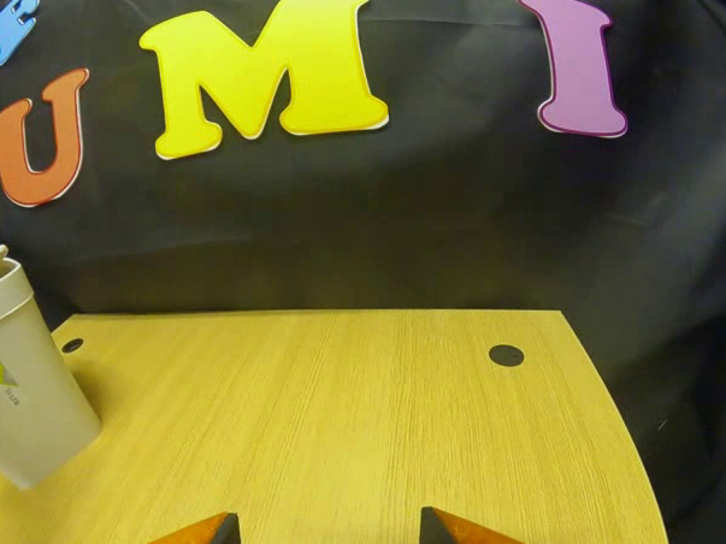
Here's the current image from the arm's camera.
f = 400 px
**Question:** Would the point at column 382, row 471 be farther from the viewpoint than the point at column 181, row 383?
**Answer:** no

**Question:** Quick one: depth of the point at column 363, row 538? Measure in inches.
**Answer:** It's 10.9 inches away.

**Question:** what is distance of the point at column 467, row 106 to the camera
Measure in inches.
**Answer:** 19.2 inches, roughly.

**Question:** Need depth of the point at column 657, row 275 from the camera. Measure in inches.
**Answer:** Around 21.5 inches.

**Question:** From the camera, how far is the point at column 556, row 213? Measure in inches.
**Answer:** About 21.6 inches.

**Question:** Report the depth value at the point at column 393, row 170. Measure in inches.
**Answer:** 21.4 inches.

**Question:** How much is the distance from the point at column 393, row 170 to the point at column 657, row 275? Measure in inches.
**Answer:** It's about 19.8 inches.

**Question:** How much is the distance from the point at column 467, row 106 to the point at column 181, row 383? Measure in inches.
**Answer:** Straight line: 24.6 inches.

